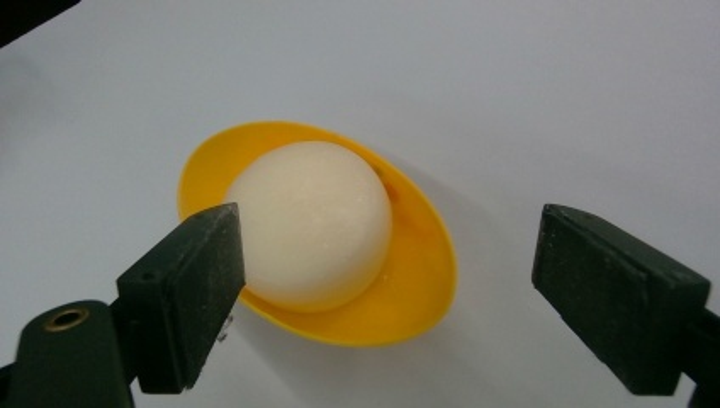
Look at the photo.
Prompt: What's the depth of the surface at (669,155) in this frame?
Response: 7.3 inches

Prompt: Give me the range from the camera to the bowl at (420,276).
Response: 5.5 inches

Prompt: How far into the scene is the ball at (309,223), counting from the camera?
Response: 5.0 inches

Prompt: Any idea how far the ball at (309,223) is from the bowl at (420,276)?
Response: 1.9 inches

